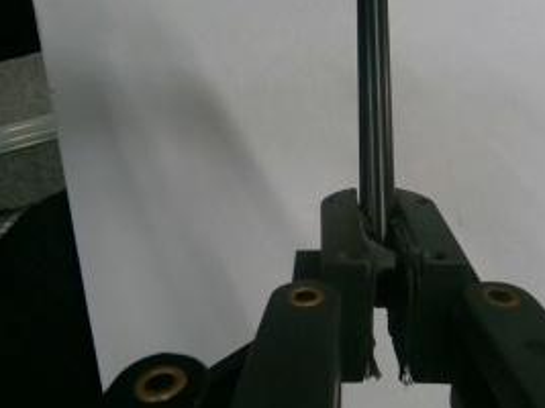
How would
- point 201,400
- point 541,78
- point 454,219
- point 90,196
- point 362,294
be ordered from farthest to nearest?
point 541,78 → point 90,196 → point 454,219 → point 362,294 → point 201,400

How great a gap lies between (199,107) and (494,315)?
0.817 feet

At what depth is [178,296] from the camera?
0.210 m

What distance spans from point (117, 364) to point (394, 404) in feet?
0.379

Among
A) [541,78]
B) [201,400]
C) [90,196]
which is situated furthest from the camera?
[541,78]

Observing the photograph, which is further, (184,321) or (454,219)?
(454,219)

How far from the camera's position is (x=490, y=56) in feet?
1.025

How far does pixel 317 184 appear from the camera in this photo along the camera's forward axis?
0.245 meters

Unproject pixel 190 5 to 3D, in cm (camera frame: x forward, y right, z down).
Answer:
(36.0, -6.3, -15.6)

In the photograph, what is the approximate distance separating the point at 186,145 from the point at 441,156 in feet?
0.494

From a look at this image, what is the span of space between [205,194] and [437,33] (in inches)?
8.87

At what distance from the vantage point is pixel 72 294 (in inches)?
11.70

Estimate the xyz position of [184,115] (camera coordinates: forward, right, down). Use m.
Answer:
(0.283, -0.053, -0.055)

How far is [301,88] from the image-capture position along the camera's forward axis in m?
0.295

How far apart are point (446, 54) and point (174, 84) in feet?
0.640

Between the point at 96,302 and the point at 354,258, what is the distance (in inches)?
6.49

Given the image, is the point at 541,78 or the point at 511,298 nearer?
the point at 511,298

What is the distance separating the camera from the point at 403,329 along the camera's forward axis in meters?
0.079

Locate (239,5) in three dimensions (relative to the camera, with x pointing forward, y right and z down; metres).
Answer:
(0.358, -0.025, -0.158)

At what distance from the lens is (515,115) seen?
0.274 metres

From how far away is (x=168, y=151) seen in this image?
0.868 ft

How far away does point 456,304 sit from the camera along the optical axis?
0.231 feet
